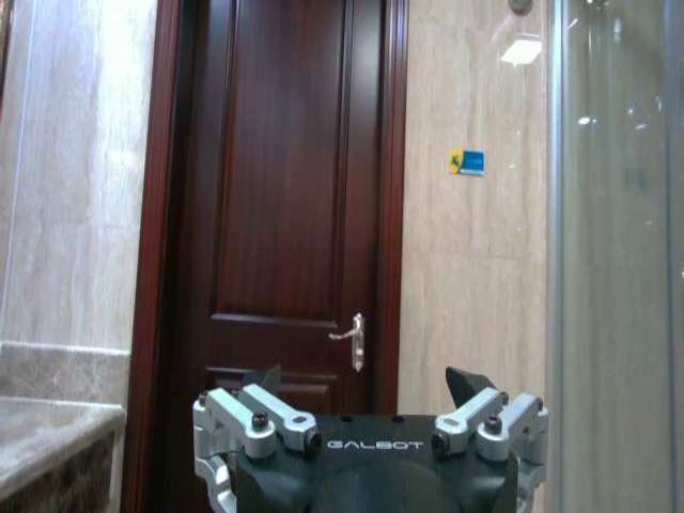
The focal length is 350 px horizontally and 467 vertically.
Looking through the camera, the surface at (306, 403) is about 1031 millimetres away.
